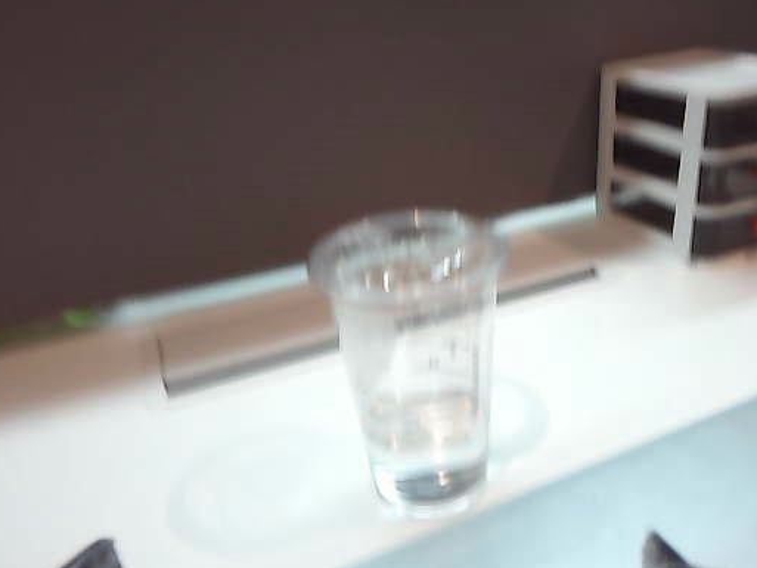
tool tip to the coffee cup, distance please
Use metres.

0.206 meters.

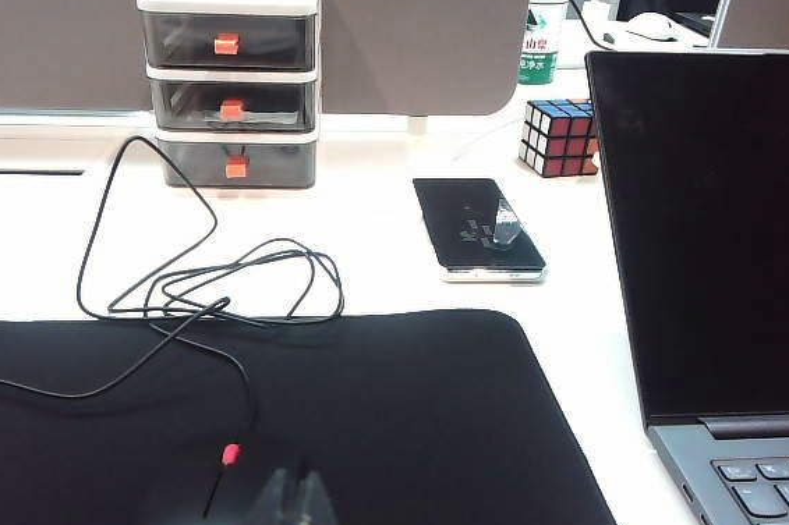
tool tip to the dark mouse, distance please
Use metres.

0.183 meters.

